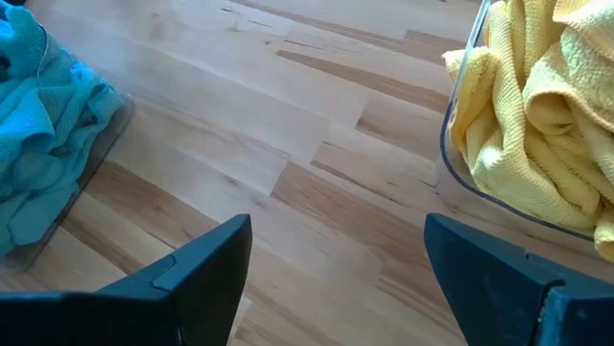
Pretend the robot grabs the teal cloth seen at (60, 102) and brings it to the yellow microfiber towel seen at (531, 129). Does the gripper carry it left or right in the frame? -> Right
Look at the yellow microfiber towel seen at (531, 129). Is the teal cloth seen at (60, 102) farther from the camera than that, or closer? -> Farther
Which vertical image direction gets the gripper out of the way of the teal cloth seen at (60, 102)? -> Down
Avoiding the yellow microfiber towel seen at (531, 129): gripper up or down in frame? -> Down
